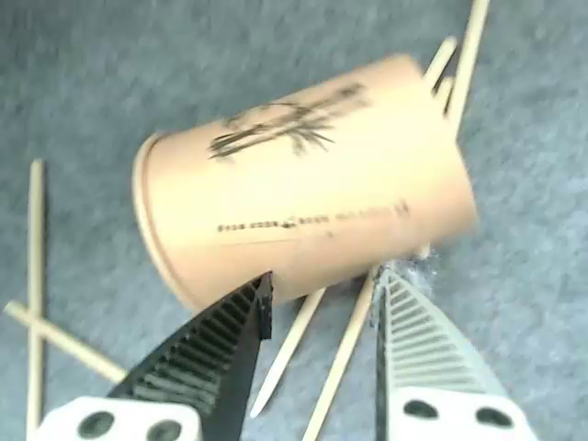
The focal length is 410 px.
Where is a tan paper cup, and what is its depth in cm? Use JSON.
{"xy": [322, 184], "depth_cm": 13.2}
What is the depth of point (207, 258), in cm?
14.0
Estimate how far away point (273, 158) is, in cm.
13.5
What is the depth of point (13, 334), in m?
0.209
